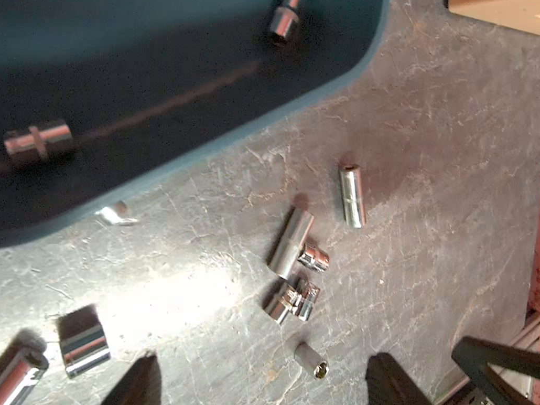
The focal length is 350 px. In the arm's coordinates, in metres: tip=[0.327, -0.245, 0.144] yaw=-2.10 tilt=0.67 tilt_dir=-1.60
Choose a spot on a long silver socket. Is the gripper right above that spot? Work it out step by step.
Long silver socket: at (349, 172)
Going straight down, the gripper lands at: (131, 233)
Error right in the image ≈ 0.167 m
Error up in the image ≈ 0.018 m
Image right, in the arm's axes = (cos(yaw), sin(yaw)) = (cos(-2.10), sin(-2.10)) = (-0.505, -0.863)
Image up, in the arm's axes = (-sin(yaw), cos(yaw)) = (0.863, -0.505)
Move = error right × image right + error up × image up = 0.167 × (-0.505, -0.863) + 0.018 × (0.863, -0.505) = (-0.069, -0.153) m
Target = tip + move = (0.327, -0.245) + (-0.069, -0.153) = (0.258, -0.398) m
Length of the move = √((-0.069)² + (-0.153)²) = 0.168 m
Lined up (within 0.02 m)? 0.168 ≥ 0.02, so no
